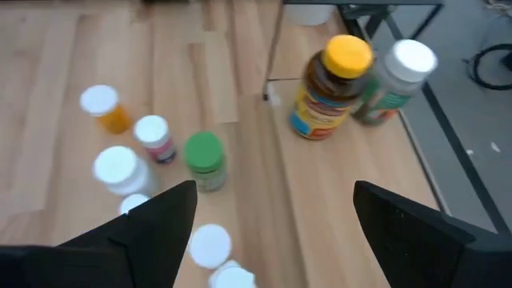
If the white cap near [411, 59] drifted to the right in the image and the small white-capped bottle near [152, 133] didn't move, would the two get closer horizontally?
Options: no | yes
no
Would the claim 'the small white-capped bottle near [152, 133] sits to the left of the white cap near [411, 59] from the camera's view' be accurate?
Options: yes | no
yes
